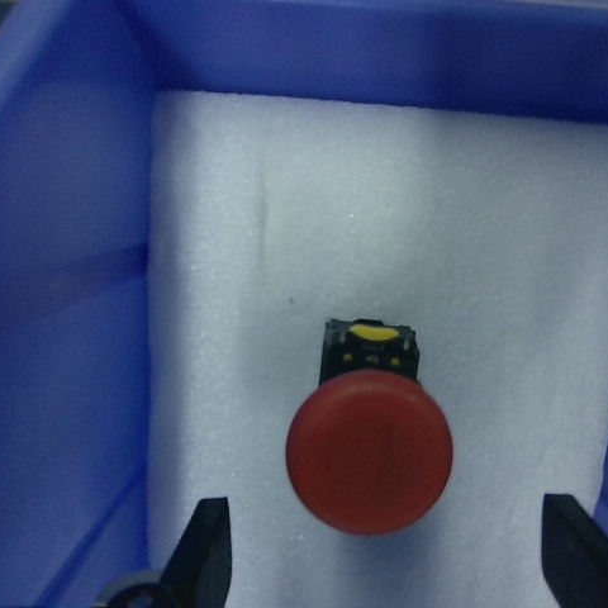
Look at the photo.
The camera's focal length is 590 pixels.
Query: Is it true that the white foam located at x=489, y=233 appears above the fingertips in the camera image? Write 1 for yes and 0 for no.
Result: 1
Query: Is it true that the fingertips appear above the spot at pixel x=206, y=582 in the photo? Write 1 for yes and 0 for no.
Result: 1
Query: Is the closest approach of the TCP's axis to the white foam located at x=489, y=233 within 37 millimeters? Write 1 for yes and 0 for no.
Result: 0
